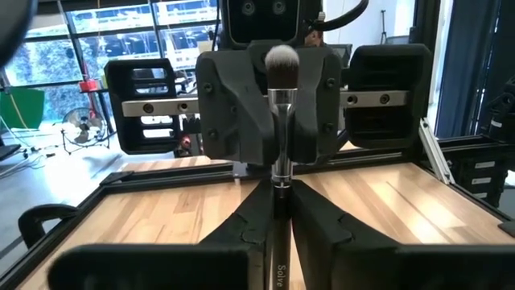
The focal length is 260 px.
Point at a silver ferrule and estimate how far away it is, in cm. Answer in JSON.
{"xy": [282, 97], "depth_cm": 9.5}
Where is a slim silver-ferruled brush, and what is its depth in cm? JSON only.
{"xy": [282, 60], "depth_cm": 9.0}
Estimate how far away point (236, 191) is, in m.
0.565
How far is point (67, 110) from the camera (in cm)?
381.4
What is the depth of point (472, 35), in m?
2.172
